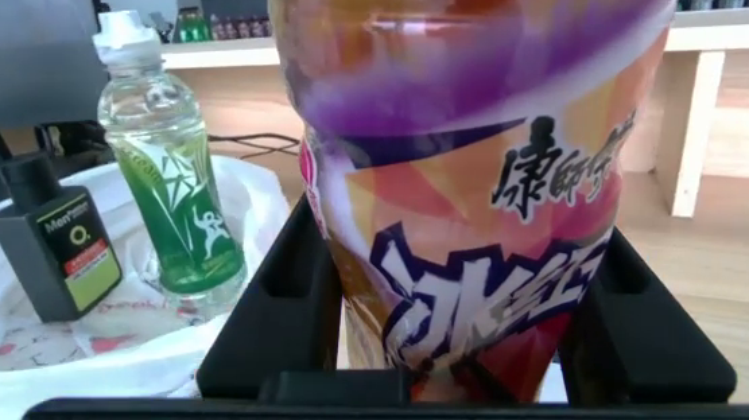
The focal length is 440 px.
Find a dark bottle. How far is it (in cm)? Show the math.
Pixel: (49, 228)
Endpoints: (14, 158), (90, 309)
Apparent size = sqrt((90 - 14)^2 + (309 - 158)^2) = 169 px
Real size ≈ 13.1 cm
Depth = focal length * real size / apparent size = 440 * 13.1 / 169 = 34.1 cm
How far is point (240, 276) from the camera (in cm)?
36.2
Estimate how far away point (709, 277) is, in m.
0.337
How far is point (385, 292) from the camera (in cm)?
7.5
